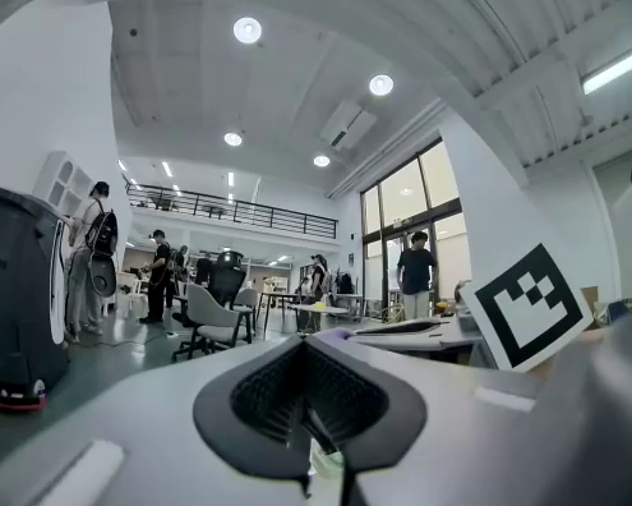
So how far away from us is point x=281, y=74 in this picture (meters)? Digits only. 3.60
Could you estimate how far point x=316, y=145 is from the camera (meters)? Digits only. 5.92
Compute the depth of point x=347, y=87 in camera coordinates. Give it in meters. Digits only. 3.92
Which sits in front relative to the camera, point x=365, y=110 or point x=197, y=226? point x=365, y=110
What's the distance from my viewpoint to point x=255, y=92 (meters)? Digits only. 4.03
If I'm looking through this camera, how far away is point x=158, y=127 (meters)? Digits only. 4.38
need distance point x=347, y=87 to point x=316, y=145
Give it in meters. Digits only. 2.24
